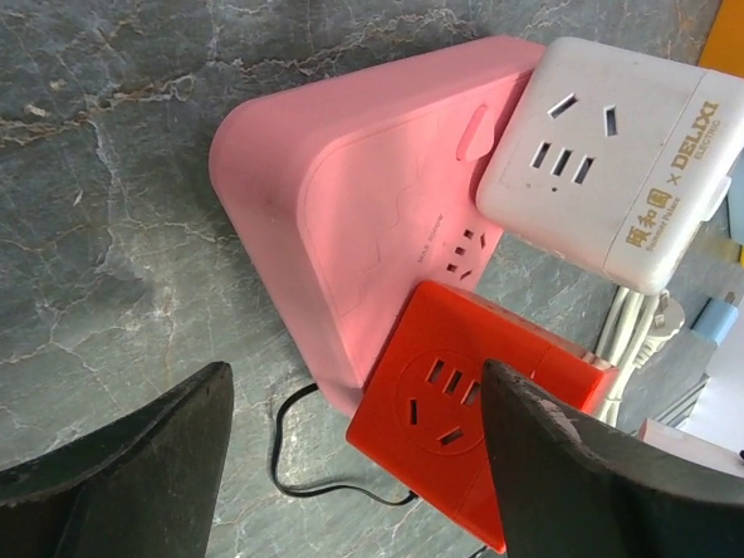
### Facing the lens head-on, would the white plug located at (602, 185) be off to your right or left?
left

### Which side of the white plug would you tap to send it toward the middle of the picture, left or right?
right

